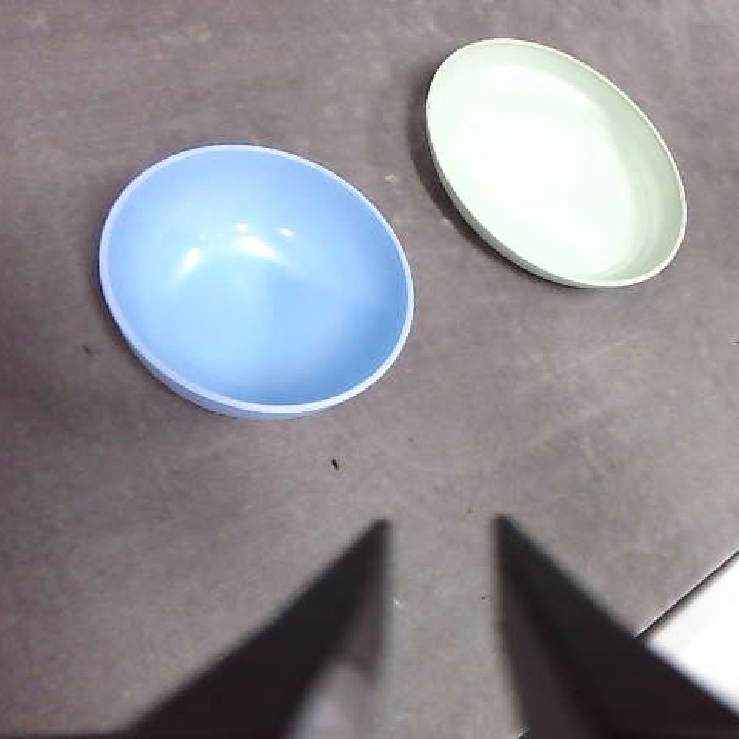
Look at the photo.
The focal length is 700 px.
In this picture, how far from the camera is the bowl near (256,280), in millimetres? 354 mm
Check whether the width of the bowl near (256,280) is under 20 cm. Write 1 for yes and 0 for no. 1
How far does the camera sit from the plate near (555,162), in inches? 19.5 in
